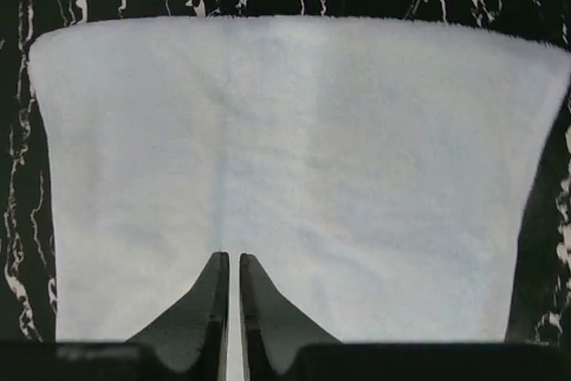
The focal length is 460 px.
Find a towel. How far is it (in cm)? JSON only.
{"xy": [361, 153], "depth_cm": 27.0}
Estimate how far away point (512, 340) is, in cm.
25.4
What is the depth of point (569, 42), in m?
0.219
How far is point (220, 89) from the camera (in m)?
0.301
